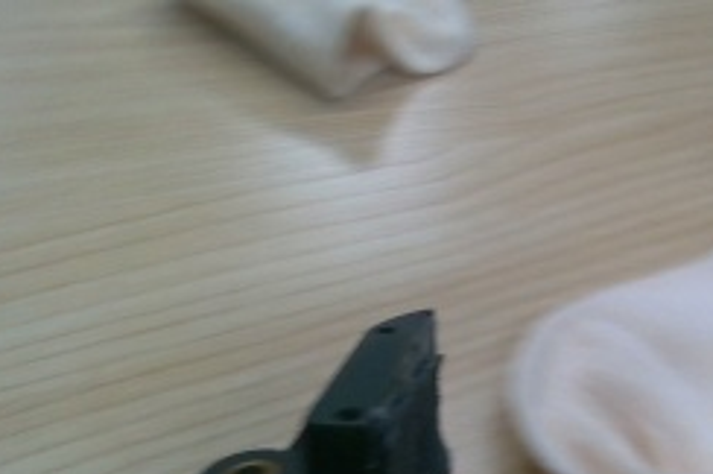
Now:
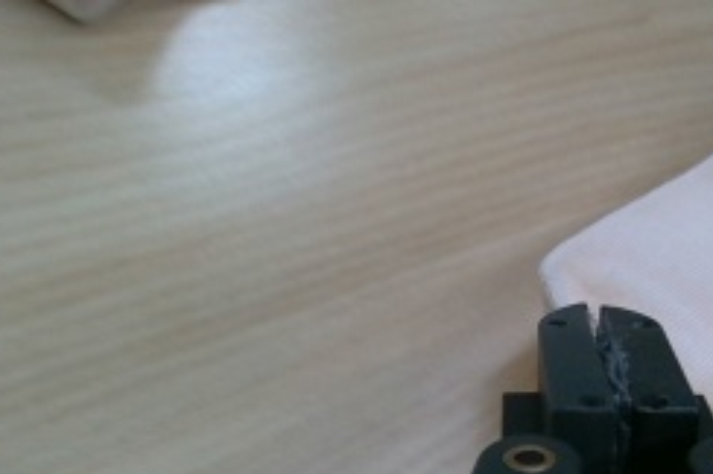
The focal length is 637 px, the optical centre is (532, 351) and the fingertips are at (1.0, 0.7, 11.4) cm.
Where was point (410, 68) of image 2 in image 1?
[603, 137]
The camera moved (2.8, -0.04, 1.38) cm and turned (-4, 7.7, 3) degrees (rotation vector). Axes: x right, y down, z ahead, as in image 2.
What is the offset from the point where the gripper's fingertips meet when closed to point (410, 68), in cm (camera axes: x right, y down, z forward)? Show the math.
In image 1: (603, 137)
Lens distortion: small
With the camera's turn undone = (603, 137) rotated by (4, -7.7, -3) degrees = (505, 86)
Disparity in x = 505 - 410 = 95 px
Pixels from centre = 505 - 532 = -27 px
Depth = (focal length * move right - pixels from centre * move ahead) / disparity = (637 * 2.8 - (-27) * 1.38) / 95 = (1783.6 - (-37.26)) / 95 = 1820.86 / 95 = 19.2 cm
Right of the camera = (x - centre x) * depth / focal length = (410 - 532) * 19.2 / 637 = -3.7 cm
Down from the camera = (y - centre y) * depth / focal length = (68 - 351) * 19.2 / 637 = -8.5 cm
From the fingertips = (right, down, depth) - fingertips = (-3.7, -8.5, 19.2) - (1.0, 0.7, 11.4) = (-4.7, -9.2, 7.8) cm
Between the fingers? no
